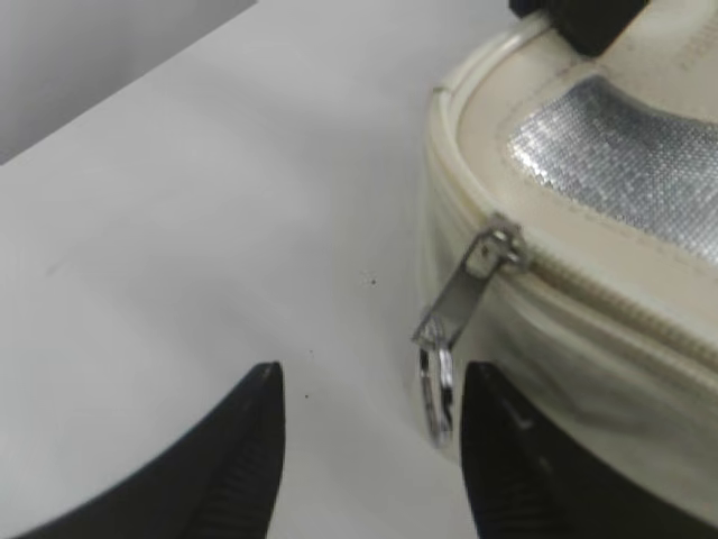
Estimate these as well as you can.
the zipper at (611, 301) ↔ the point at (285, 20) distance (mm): 348
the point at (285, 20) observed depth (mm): 380
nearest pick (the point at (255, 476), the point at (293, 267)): point at (255, 476)
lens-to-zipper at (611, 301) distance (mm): 88
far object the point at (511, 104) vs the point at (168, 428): point at (168, 428)
